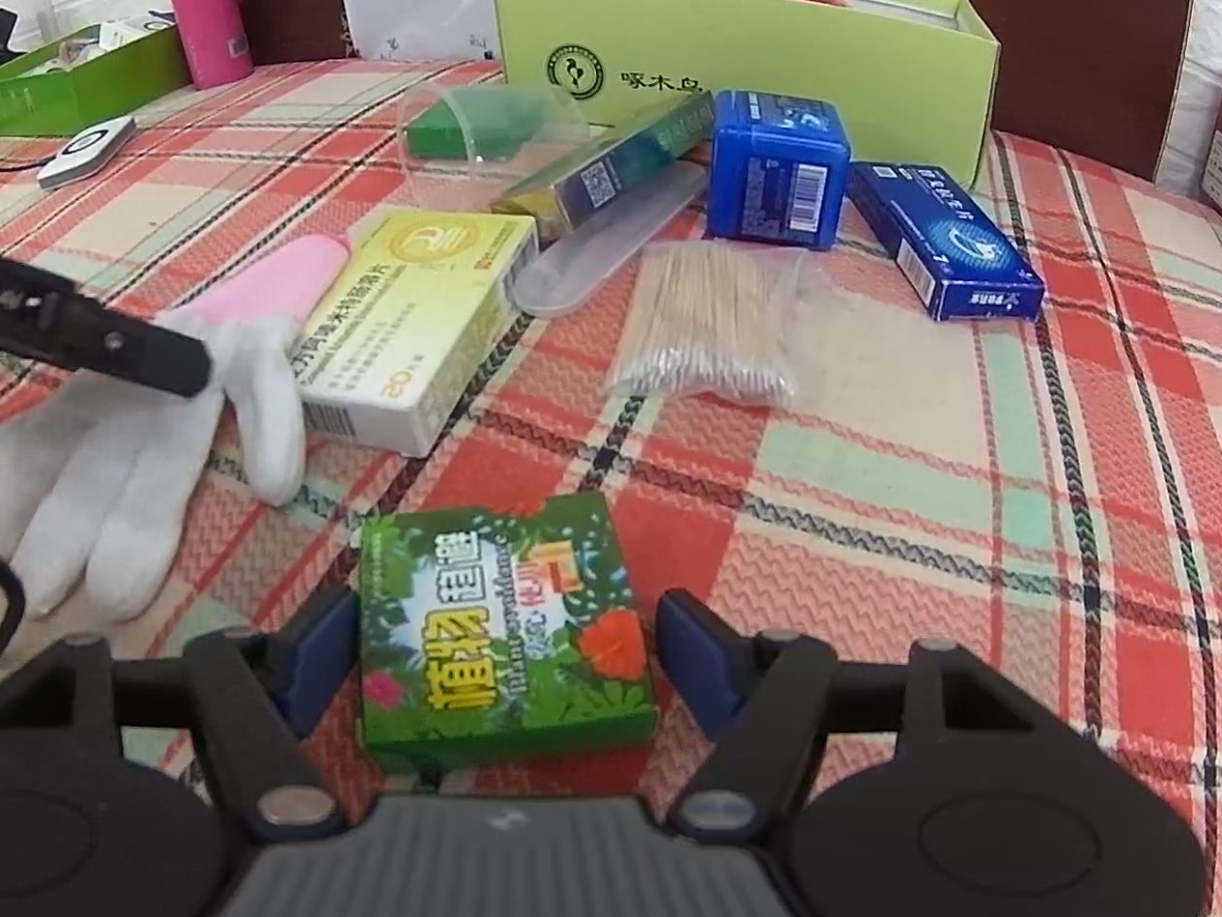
Question: Measured side to side, is the small green leaf-print box at (x=504, y=631) larger than 10 cm?
Answer: No

Question: Which lies at a shorter distance from the camera: the small green leaf-print box at (x=504, y=631) or the flat blue box at (x=944, y=240)?
Answer: small green leaf-print box

Question: depth from camera for the open lime-green box at (x=746, y=51)
Measure in cm. Round it.
Answer: 32

Question: Please report the distance between the lens and the blue carton at (x=780, y=172). Measure in cm. Round it.
Answer: 26

Question: Work out how far the long green-gold box at (x=606, y=167) is from the camera's viewpoint. Measure in cm. Round it.
Answer: 28

Question: Length of the straight line joining the blue carton at (x=780, y=172) and the small green leaf-print box at (x=504, y=631), in cm? Round it.
Answer: 22

